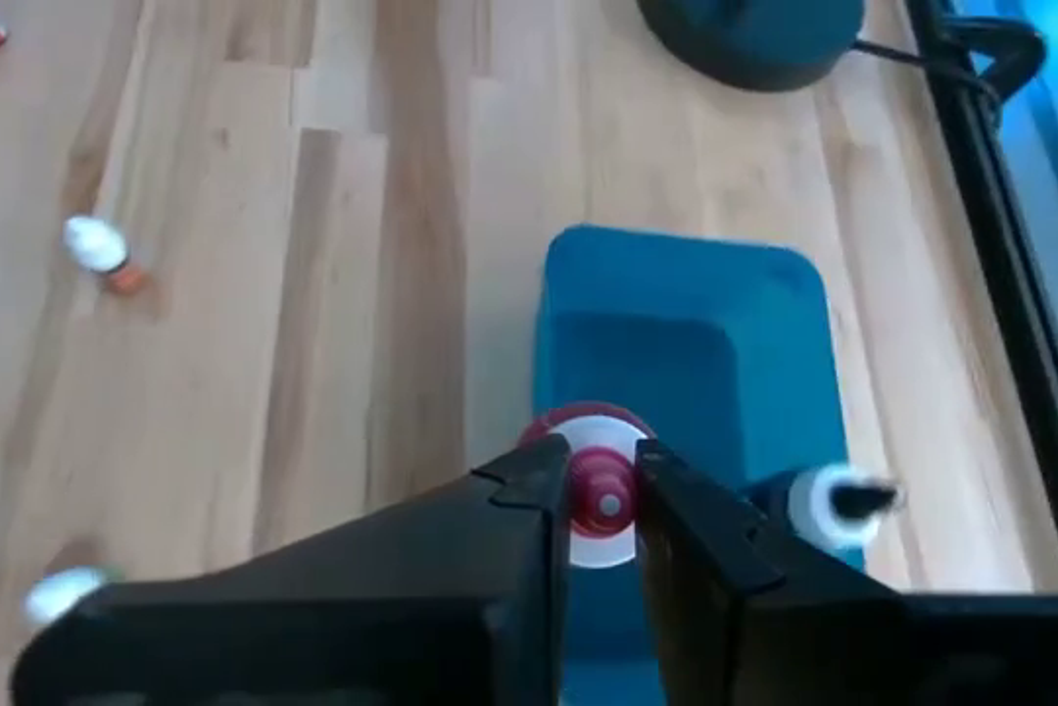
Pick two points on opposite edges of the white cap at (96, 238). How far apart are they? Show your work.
Real size ~ 2.2 cm
Edges: (96, 218), (96, 271)
Apparent size = 271 - 218 = 53 px
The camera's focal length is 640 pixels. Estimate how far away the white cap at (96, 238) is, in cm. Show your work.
Depth = focal length * real size / apparent size = 640 * 2.2 / 53 = 26.6 cm
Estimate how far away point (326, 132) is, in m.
0.33
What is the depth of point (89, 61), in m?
0.32
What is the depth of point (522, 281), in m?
0.33
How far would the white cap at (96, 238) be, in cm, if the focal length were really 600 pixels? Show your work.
Depth = focal length * real size / apparent size = 600 * 2.2 / 53 = 24.9 cm
